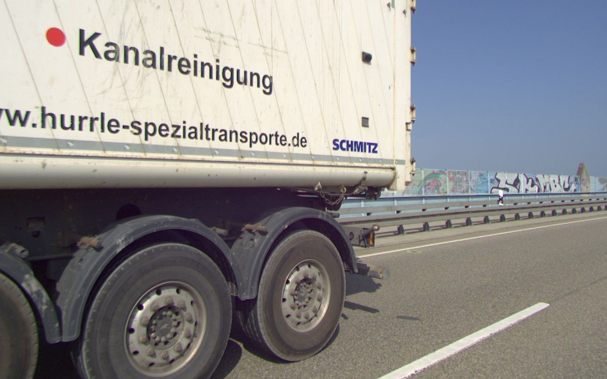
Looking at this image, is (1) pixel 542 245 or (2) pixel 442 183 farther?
(2) pixel 442 183

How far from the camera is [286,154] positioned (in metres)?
3.34

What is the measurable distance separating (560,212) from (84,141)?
2230 centimetres

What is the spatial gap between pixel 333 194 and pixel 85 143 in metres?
2.89

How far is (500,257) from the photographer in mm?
8910

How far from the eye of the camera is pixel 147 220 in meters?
4.63

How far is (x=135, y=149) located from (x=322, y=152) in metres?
1.60

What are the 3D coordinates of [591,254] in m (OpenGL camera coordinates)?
(5.80, -1.26, -9.50)

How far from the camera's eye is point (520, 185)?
25.1m

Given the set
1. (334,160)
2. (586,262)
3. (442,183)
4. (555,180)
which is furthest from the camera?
(555,180)

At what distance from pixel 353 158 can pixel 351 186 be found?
0.63 metres

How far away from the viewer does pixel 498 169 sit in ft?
77.0

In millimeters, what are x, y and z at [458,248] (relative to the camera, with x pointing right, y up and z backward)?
(3405, -1251, -10125)

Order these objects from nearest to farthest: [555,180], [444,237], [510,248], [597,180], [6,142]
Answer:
[6,142], [510,248], [444,237], [555,180], [597,180]

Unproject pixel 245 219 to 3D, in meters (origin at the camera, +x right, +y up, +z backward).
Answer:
(-0.49, -0.24, -3.70)

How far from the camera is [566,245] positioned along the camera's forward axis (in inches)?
429

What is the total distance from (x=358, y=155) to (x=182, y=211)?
1.74m

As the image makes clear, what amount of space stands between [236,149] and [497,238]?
10.7 meters

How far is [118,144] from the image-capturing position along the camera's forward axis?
2.92 m

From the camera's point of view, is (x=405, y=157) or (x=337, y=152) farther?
(x=405, y=157)

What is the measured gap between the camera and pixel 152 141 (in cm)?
264

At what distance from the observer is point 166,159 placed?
3181 millimetres

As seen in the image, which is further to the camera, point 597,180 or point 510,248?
point 597,180
